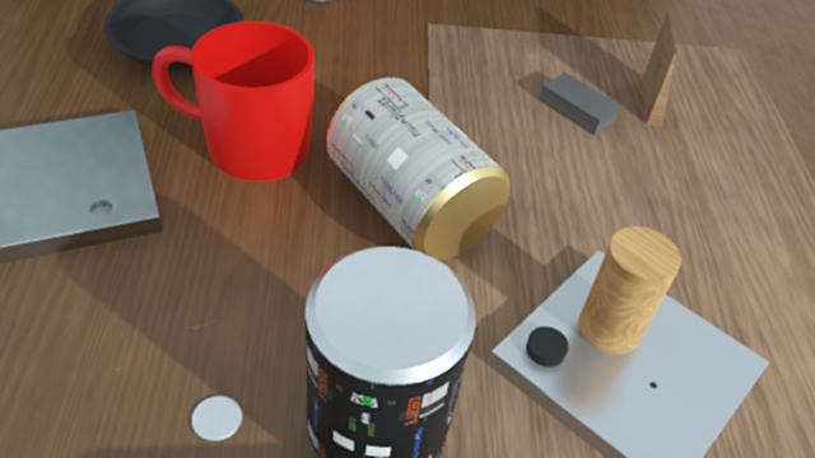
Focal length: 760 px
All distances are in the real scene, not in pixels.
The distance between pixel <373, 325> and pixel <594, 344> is 6.8 inches.
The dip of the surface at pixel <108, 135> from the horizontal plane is 0 deg.
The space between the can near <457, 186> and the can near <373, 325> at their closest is 2.8 inches.
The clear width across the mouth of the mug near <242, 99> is 2.8 inches.
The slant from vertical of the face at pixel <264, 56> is 1 deg.
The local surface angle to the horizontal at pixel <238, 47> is 89 deg.
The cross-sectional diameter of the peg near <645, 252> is 1.5 inches.
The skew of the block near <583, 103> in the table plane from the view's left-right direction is 46 deg.
